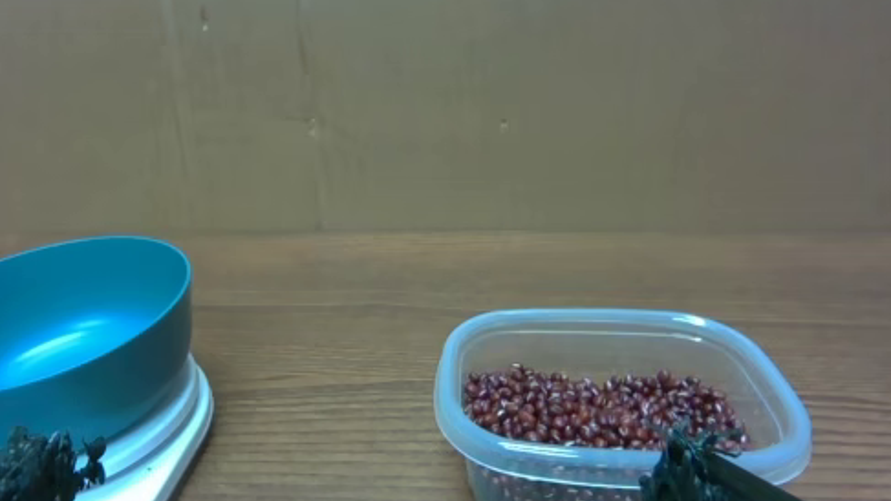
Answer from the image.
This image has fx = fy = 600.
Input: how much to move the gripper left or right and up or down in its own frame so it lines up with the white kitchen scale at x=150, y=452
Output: Left: 121 millimeters, down: 165 millimeters.
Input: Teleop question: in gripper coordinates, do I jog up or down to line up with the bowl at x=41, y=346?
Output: Down.
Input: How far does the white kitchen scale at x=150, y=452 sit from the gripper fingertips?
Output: 272 millimeters.
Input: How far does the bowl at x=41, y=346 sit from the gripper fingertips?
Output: 373 millimeters.
